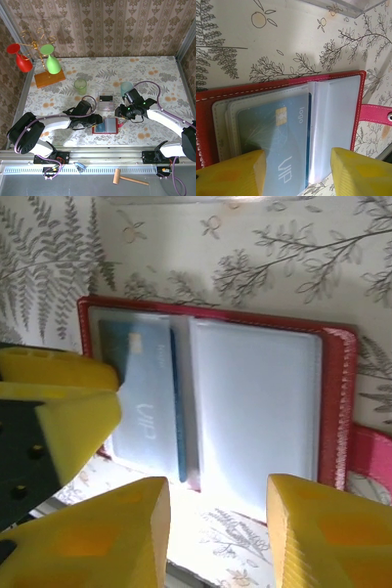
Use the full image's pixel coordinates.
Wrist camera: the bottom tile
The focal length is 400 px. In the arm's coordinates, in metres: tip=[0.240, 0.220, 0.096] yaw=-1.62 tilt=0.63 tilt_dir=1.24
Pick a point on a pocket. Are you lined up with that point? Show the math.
Pocket: at (252, 403)
Where the gripper would land if lowered straight down: (333, 387)
Error right in the picture ≈ -0.034 m
Error up in the picture ≈ -0.015 m
Picture right, in the arm's axes = (cos(yaw), sin(yaw)) = (cos(-1.62), sin(-1.62)) = (-0.049, -0.999)
Picture up, in the arm's axes = (-sin(yaw), cos(yaw)) = (0.999, -0.049)
Move = error right · picture right + error up · picture up = -0.034 · (-0.049, -0.999) + (-0.015) · (0.999, -0.049) = (-0.013, 0.035) m
Target = tip + move = (0.240, 0.220) + (-0.013, 0.035) = (0.227, 0.255) m
Length of the move = √((-0.013)² + 0.035²) = 0.037 m
Lined up (within 0.02 m)? 0.037 ≥ 0.02, so no
